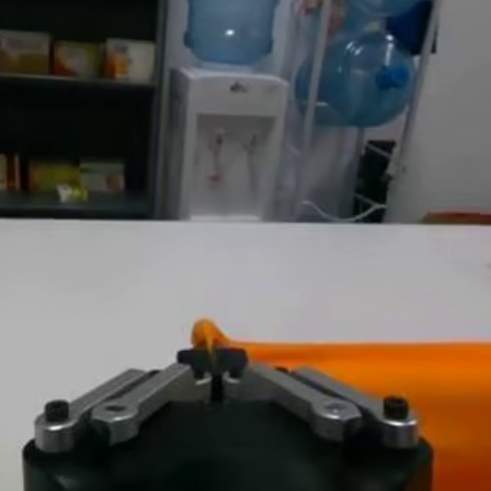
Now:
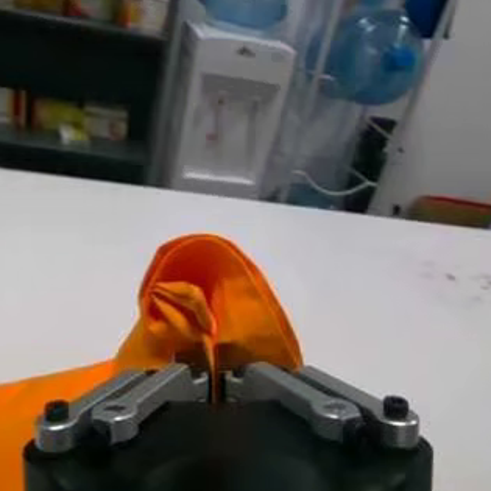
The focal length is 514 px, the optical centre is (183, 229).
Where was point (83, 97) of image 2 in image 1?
[78, 154]
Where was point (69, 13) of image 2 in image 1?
[56, 71]
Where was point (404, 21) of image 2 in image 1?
[390, 39]
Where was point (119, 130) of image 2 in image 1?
[117, 182]
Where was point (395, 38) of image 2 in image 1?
[384, 57]
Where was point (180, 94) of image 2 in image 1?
[176, 138]
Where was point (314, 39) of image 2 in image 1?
[302, 70]
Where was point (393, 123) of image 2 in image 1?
[392, 144]
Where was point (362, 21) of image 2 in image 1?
[349, 45]
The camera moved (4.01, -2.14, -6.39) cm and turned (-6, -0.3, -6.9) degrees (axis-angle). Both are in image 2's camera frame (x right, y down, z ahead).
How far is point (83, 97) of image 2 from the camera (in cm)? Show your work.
In image 1: (78, 154)
Lens distortion: small
With the camera's turn undone = (78, 154) rotated by (6, 0.3, 6.9) degrees = (92, 86)
Shift in y = 86 - 97 = -11 px
Pixels from centre = 86 - 229 = -143 px
Depth = (focal length * move down - pixels from centre * move ahead) / shift = (514 * (-2.14) - (-143) * (-6.39)) / (-11) = (-1099.96 - 913.77) / (-11) = -2013.73 / (-11) = 183.1 cm
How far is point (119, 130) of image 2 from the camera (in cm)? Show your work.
In image 1: (117, 182)
Lens distortion: small
With the camera's turn undone = (117, 182) rotated by (6, 0.3, 6.9) degrees = (128, 120)
Shift in y = 120 - 130 = -10 px
Pixels from centre = 120 - 229 = -109 px
Depth = (focal length * move down - pixels from centre * move ahead) / shift = (514 * (-2.14) - (-109) * (-6.39)) / (-10) = (-1099.96 - 696.51) / (-10) = -1796.47 / (-10) = 179.6 cm
